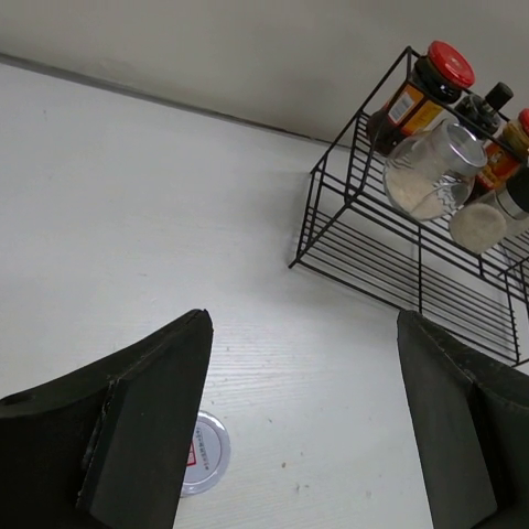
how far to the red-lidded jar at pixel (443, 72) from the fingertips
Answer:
approx 419 millimetres
